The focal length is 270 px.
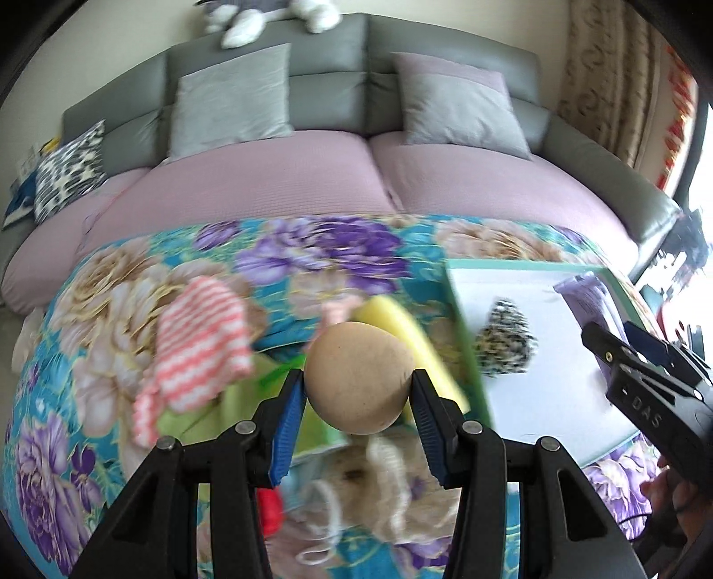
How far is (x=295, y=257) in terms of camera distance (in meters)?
0.314

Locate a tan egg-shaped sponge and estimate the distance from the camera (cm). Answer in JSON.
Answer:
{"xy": [359, 377], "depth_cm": 10.9}

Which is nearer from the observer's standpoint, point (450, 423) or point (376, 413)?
point (450, 423)

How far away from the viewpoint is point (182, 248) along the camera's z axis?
0.324 meters

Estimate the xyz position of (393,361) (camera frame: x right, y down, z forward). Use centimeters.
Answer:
(1.6, 2.2, 11.0)

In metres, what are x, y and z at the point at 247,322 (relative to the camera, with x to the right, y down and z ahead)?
(-0.105, 0.015, 0.253)

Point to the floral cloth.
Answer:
(89, 401)

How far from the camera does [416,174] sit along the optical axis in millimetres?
508

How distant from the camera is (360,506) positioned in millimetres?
138

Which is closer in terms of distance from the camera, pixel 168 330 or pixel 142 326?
pixel 168 330

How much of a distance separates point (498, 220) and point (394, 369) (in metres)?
0.400

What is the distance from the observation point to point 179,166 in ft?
1.777

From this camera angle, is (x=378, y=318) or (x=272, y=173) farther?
(x=272, y=173)

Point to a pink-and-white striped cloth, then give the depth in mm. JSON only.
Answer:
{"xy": [201, 352], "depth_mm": 185}

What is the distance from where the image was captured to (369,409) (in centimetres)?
10.7

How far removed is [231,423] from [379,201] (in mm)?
416

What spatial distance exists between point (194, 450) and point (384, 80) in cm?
102.1

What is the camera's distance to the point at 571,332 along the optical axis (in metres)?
0.245

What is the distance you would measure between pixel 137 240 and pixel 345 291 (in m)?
0.377

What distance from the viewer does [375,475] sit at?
0.138 m
